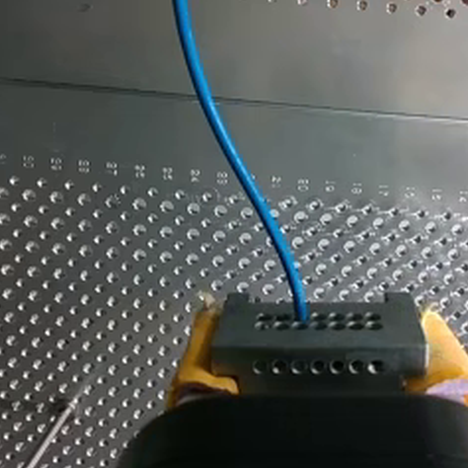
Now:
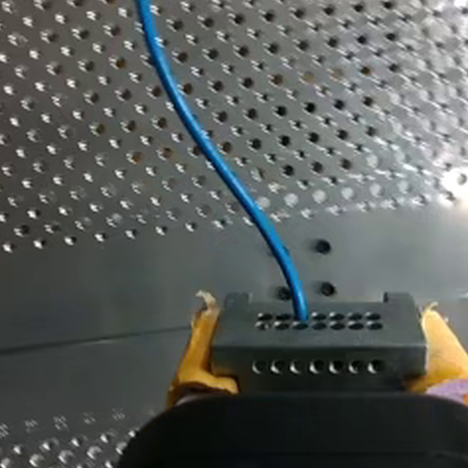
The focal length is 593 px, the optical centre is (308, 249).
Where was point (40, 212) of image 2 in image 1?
out of view
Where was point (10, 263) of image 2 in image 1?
[299, 17]
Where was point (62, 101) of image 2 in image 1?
out of view
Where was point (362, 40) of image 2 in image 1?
out of view
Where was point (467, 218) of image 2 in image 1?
out of view
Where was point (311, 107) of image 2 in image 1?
out of view
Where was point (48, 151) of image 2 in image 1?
out of view
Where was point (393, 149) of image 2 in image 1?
out of view
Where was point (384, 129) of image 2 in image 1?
out of view
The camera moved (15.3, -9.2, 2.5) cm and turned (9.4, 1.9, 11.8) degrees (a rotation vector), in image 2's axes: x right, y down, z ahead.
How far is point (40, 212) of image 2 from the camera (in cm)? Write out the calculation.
In image 1: out of view, so can't triangulate
Depth by eye ≈ 39.6 cm
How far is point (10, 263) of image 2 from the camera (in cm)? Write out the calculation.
In image 1: (299, 17)
Lens distortion: small
Without the rotation = (299, 17) rotated by (-9.4, -1.9, -11.8) degrees = (245, 131)
Shift in x = 245 - 10 = 235 px
Pixels from centre = 245 - 308 = -63 px
Depth = (focal length · move right - pixels from centre · move ahead) / shift = (593 · 15.3 - (-63) · 2.5) / 235 = (9072.9 - (-157.5)) / 235 = 9230.4 / 235 = 39.3 cm
